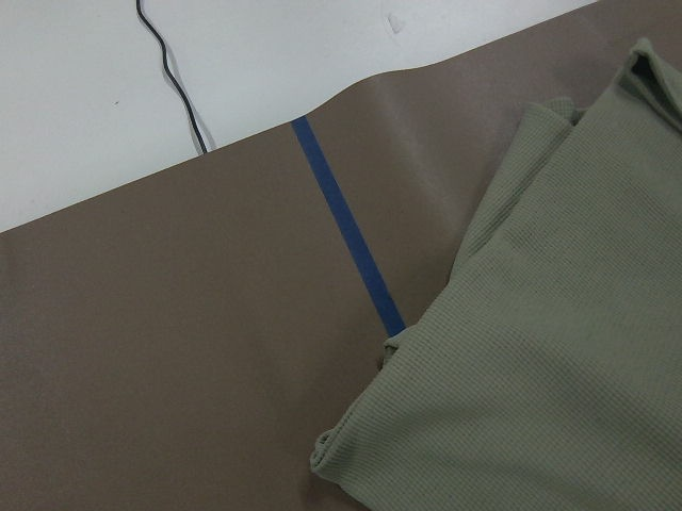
Q: Assess if pixel column 393, row 267 is at a larger distance from the camera than pixel column 114, row 145. Format: JSON
A: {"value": false}
Q: Assess if pixel column 622, row 125 is at a larger distance from the camera than pixel column 9, row 474. Format: JSON
A: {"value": true}
Q: Tell me the distance from the viewpoint to pixel column 604, row 178. Report lengths in cm. Format: JSON
A: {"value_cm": 28.3}
Q: What depth does the camera see pixel column 456, row 165 at in cm? Format: JSON
A: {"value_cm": 29.4}
Q: Does the gap between the lens and pixel column 429, row 254 exceed 50 cm? Format: JSON
A: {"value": false}
